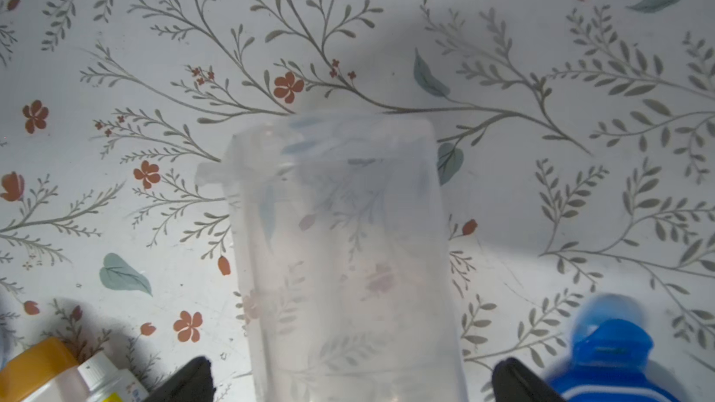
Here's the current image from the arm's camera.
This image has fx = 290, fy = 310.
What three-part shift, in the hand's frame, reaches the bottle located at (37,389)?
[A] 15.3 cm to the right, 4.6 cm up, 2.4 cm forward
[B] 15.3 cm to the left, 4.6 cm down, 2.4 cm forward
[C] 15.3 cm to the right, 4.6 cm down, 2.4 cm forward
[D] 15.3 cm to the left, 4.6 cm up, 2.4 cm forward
[B] 15.3 cm to the left, 4.6 cm down, 2.4 cm forward
